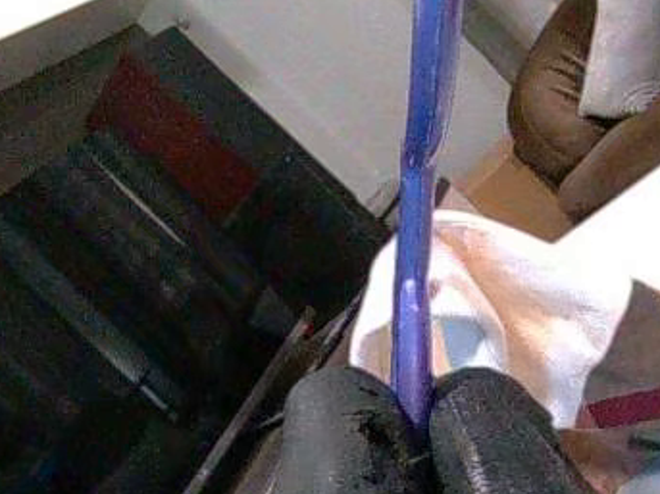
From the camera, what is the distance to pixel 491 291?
313 mm

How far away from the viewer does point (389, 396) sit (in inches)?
3.32

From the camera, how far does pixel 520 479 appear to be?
66 millimetres

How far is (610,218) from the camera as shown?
69.4 cm

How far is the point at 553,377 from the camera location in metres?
0.321

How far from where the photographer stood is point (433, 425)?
0.079 m

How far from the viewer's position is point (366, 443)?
2.86 inches
